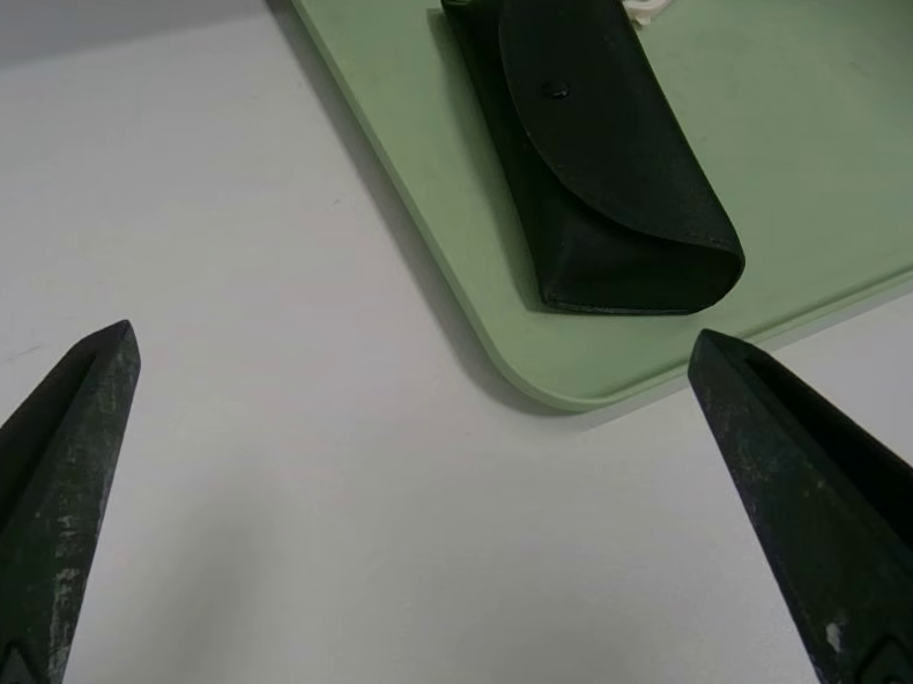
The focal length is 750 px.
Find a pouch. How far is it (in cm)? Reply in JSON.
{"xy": [598, 147], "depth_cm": 27.6}
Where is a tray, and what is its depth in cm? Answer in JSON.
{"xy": [885, 147], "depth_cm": 35.2}
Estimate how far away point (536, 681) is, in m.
0.227
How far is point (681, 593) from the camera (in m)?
0.246
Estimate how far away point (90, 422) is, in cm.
10.1
